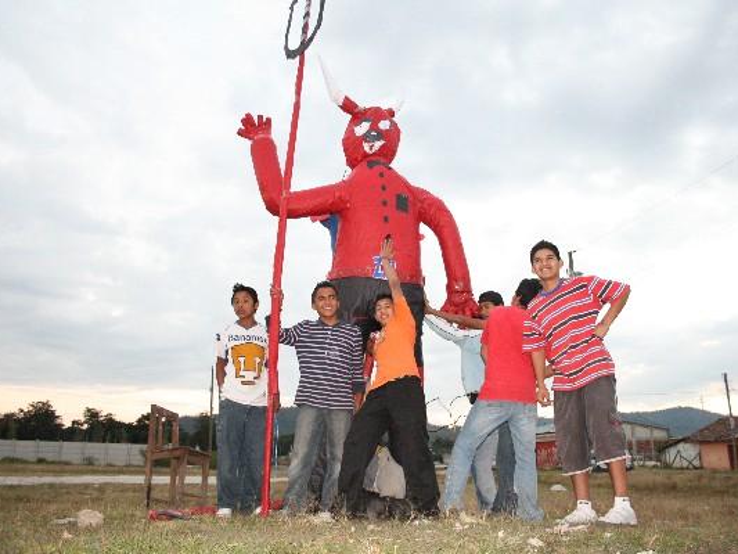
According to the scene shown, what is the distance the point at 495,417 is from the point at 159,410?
346cm

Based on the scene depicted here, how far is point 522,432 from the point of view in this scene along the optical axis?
4.18 m

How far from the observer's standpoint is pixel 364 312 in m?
4.88

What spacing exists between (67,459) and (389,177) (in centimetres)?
3093

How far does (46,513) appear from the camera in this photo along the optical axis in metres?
5.12

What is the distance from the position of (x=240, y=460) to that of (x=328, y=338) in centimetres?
119

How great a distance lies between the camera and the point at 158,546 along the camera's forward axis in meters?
2.66

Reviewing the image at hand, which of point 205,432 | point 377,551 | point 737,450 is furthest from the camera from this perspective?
point 205,432

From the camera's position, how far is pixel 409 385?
4.08 metres

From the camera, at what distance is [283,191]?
16.6 ft

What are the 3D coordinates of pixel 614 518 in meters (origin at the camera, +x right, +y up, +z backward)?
(1.30, -1.28, -3.59)

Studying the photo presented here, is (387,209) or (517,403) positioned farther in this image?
(387,209)

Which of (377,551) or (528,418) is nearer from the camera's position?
(377,551)

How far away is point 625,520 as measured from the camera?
141 inches

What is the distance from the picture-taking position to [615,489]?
371 centimetres

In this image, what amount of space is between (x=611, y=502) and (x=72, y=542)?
6755 mm

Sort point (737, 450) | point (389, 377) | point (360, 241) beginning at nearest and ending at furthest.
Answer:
point (389, 377)
point (360, 241)
point (737, 450)

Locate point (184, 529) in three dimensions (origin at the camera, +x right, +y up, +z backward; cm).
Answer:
(-92, -127, -345)

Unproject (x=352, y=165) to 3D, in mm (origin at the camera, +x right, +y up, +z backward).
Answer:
(-141, 955, -5856)

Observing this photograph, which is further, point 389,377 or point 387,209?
point 387,209

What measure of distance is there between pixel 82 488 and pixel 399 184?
6644 millimetres

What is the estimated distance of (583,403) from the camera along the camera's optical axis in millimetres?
3906

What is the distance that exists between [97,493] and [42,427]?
4175 centimetres
